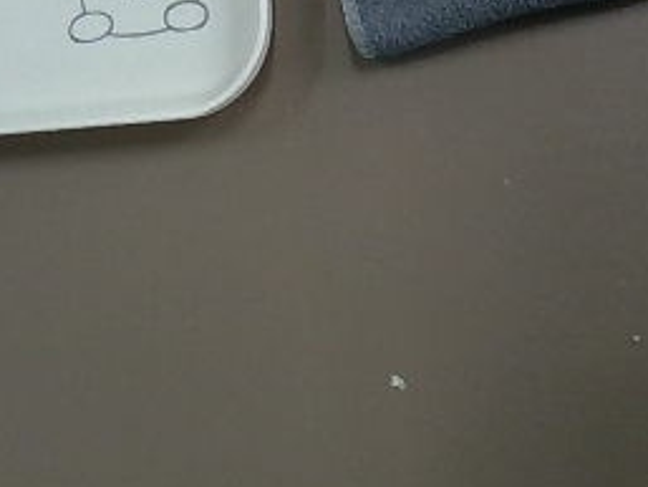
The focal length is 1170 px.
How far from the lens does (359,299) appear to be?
0.41 meters

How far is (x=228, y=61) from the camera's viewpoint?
434 mm

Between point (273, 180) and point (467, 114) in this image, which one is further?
point (273, 180)

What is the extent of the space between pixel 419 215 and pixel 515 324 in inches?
1.99

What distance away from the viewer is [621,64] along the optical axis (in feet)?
1.25

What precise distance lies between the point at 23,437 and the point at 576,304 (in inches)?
8.56

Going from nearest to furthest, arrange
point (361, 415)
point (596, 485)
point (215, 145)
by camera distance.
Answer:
point (596, 485)
point (361, 415)
point (215, 145)

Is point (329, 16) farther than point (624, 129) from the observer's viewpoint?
Yes

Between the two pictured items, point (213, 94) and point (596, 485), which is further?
point (213, 94)

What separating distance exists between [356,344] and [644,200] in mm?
111

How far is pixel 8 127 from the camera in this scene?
46.0 centimetres

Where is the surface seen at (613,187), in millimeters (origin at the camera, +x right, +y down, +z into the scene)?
(96, -18, 381)

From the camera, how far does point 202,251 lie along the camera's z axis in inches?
17.16

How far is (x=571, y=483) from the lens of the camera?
38.1 centimetres

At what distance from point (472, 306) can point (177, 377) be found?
114mm

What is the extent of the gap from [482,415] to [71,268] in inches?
6.66

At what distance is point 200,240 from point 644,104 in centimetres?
16.8

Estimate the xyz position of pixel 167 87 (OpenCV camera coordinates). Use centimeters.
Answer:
(-5.9, -5.9, 44.4)

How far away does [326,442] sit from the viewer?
41.3cm

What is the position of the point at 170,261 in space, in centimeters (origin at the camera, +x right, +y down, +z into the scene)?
(-5.7, 0.6, 44.0)

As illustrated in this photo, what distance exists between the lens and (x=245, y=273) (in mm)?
429

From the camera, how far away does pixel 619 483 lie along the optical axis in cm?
37.5

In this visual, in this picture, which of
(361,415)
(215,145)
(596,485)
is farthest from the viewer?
(215,145)
